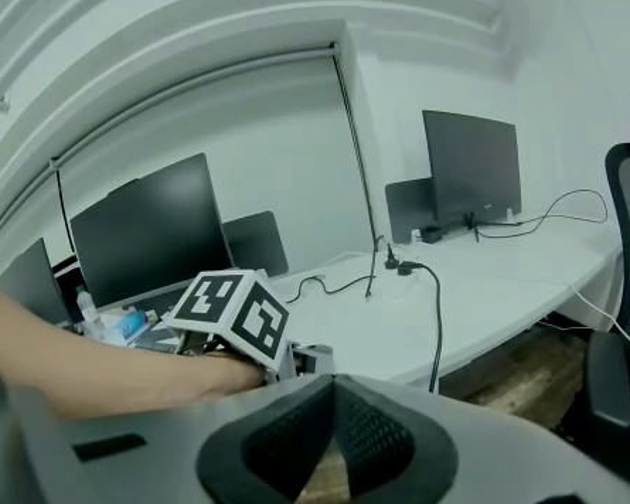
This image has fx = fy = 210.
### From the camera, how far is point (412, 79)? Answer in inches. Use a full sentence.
The depth of point (412, 79) is 30.1 inches.

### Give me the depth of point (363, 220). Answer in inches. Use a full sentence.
In this image, the depth of point (363, 220) is roughly 41.3 inches.

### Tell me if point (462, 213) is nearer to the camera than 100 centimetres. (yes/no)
yes

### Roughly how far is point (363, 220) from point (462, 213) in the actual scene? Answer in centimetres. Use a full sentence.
As the crow flies, point (363, 220) to point (462, 213) is 47.8 centimetres.

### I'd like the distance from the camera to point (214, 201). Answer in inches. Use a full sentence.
Measured from the camera, point (214, 201) is 20.5 inches away.

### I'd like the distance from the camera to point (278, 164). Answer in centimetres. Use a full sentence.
Measured from the camera, point (278, 164) is 97.4 centimetres away.

